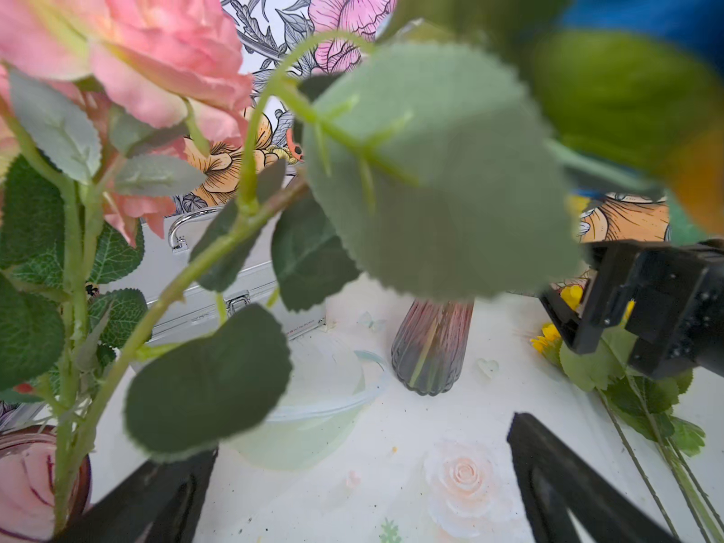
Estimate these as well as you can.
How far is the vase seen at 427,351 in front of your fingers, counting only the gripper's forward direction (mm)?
Looks like 234 millimeters.
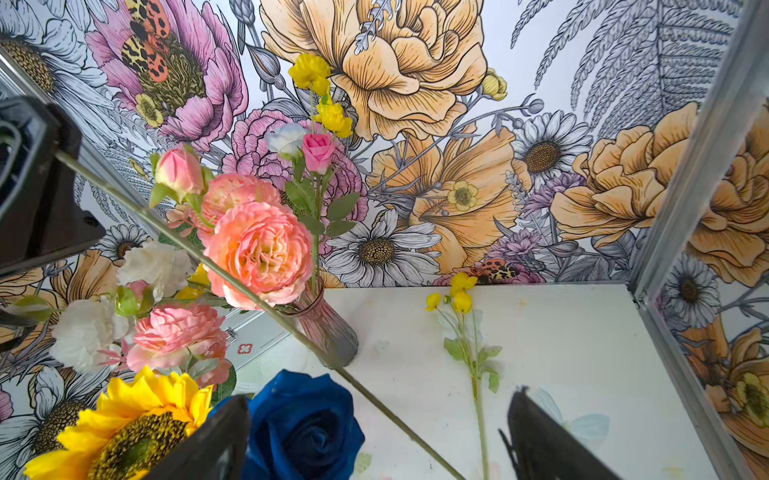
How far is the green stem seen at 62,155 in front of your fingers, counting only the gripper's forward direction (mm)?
Looks like 76 millimeters.
